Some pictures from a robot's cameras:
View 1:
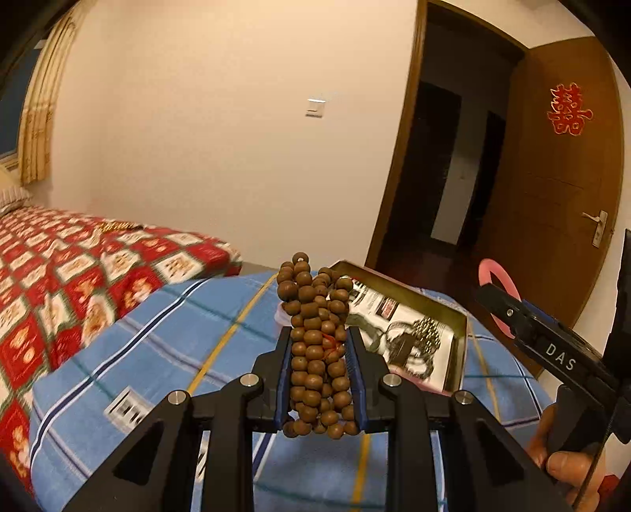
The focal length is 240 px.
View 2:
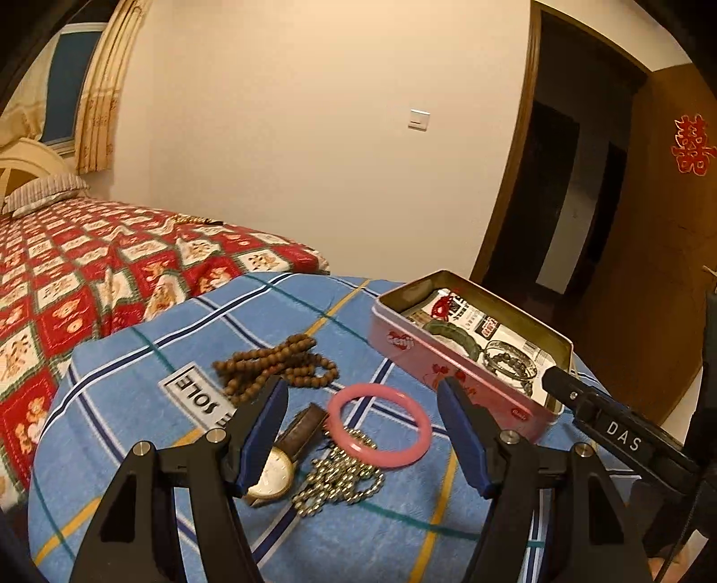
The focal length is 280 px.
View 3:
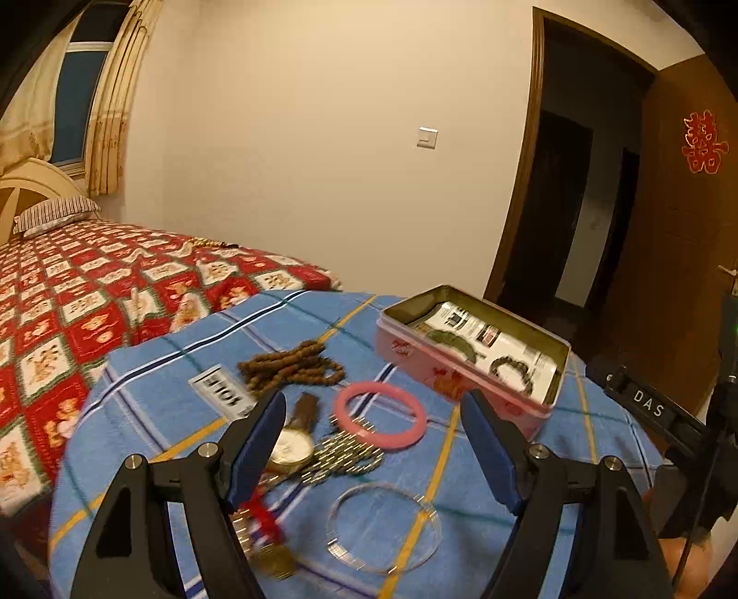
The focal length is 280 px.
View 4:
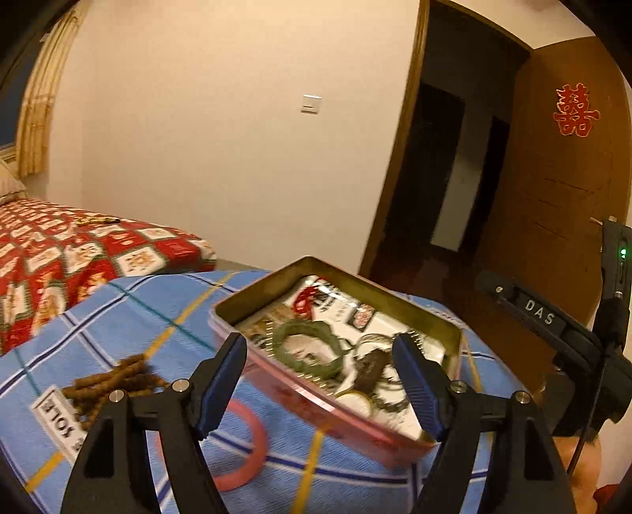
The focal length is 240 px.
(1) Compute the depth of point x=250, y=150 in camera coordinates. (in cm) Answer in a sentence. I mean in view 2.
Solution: The picture puts point x=250, y=150 at a depth of 125.2 cm.
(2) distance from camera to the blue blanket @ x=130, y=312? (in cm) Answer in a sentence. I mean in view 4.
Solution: Along the camera's viewing axis, the blue blanket @ x=130, y=312 is 18.8 cm out.
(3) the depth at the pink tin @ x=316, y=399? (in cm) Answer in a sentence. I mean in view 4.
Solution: The pink tin @ x=316, y=399 lies at roughly 13.8 cm from the camera.
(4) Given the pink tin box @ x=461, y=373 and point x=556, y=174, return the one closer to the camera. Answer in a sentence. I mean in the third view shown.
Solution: Between the pink tin box @ x=461, y=373 and point x=556, y=174, the one that comes first in depth is the pink tin box @ x=461, y=373.
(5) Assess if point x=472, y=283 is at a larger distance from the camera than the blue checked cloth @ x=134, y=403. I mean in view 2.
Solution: yes
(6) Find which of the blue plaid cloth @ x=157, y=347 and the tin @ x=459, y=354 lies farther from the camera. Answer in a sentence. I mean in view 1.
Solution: Comparing the blue plaid cloth @ x=157, y=347 with the tin @ x=459, y=354, the object at greater depth is the tin.
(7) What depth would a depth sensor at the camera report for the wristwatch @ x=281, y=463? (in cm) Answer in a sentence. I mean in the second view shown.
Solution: The wristwatch @ x=281, y=463 has a depth from the camera of 13.4 cm.
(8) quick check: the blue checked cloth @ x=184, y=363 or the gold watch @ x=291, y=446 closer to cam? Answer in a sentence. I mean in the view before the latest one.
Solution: For the blue checked cloth @ x=184, y=363 versus the gold watch @ x=291, y=446, closer to the camera is the gold watch.
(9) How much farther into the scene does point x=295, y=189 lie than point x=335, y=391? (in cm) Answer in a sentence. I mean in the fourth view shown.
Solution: How much farther point x=295, y=189 is than point x=335, y=391 from the camera: 99.0 cm.
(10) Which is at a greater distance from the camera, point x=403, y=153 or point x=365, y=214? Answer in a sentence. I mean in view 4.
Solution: For point x=403, y=153 versus point x=365, y=214, the deeper object is point x=365, y=214.
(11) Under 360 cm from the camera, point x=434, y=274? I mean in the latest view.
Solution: yes
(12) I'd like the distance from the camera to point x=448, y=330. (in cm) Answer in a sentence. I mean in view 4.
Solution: Point x=448, y=330 sits 22.5 cm from the camera.
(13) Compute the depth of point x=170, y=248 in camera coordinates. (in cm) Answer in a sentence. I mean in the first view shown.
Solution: The distance between the camera and point x=170, y=248 comes out to 40.4 cm.
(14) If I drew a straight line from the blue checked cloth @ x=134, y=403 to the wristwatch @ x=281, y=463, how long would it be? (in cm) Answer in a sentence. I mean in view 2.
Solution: Between the blue checked cloth @ x=134, y=403 and the wristwatch @ x=281, y=463, the distance is 10.7 cm.
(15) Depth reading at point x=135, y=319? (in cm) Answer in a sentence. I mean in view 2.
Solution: The range from the camera to point x=135, y=319 is 21.7 cm.
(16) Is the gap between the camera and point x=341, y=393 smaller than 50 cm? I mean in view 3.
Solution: yes
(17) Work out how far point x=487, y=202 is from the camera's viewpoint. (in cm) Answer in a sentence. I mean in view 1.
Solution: Point x=487, y=202 is at a depth of 254.2 cm.
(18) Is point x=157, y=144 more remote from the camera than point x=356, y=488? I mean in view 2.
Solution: yes
